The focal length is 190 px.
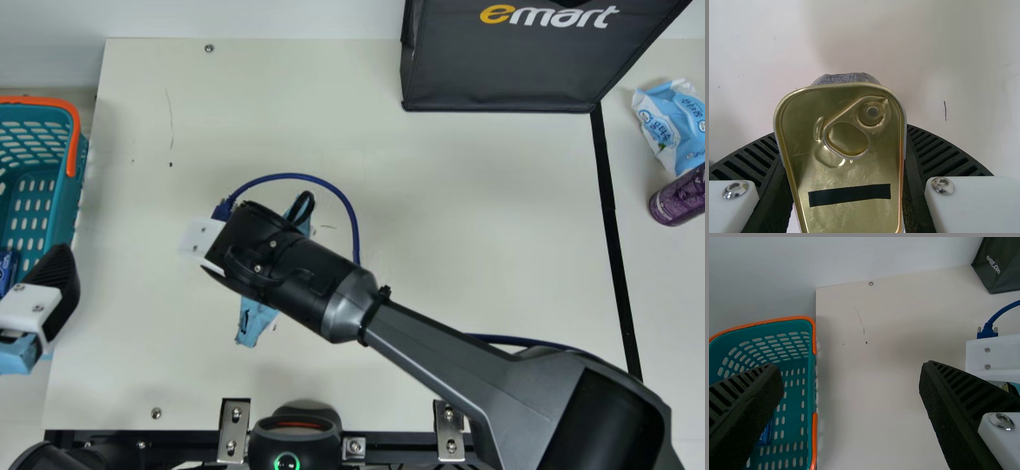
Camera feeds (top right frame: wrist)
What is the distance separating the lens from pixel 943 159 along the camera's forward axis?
81mm

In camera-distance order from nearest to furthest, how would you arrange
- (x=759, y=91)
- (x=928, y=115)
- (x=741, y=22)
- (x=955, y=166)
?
(x=955, y=166), (x=741, y=22), (x=759, y=91), (x=928, y=115)

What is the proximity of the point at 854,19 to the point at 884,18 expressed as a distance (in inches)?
1.06

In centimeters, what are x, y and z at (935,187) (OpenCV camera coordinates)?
(2.3, 2.3, 6.2)

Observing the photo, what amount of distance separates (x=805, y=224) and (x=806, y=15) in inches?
6.08

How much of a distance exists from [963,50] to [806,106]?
168 mm

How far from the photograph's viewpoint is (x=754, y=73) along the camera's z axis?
173mm

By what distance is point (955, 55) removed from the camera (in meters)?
0.182

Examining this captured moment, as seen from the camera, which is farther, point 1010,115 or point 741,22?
point 1010,115

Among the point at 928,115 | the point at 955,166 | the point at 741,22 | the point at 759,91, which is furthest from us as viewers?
the point at 928,115

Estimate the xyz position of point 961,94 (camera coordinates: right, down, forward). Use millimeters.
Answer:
(99, -22, 195)

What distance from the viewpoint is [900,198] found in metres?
0.090

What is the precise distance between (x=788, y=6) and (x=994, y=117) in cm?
23.1

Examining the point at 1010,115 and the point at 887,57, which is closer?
the point at 887,57

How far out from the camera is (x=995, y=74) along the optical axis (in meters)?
0.190

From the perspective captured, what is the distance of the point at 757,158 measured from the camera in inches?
3.35

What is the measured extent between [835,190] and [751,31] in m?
0.153

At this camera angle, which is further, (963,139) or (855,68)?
(963,139)

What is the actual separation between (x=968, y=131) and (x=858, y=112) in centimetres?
17.6

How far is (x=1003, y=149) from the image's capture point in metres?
0.223

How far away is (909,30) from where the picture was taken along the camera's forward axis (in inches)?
6.77

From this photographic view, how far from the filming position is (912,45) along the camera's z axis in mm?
177

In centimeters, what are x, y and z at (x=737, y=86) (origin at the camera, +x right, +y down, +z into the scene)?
(-11.8, -2.8, 17.5)
